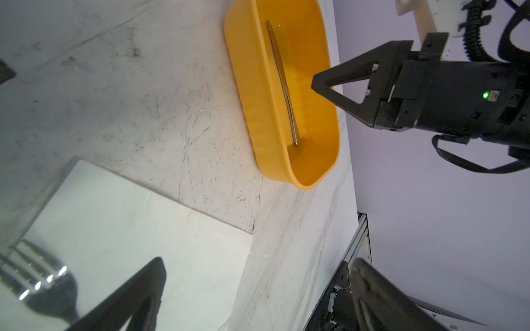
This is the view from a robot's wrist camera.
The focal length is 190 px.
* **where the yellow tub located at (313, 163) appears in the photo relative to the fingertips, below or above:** above
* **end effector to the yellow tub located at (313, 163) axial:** 21.3 centimetres
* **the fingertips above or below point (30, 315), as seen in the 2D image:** above
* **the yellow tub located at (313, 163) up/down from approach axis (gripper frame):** down: 5.2 centimetres
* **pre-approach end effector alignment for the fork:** left: 14.3 centimetres, down: 3.3 centimetres
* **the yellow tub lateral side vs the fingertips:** right
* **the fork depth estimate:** 12.2 centimetres
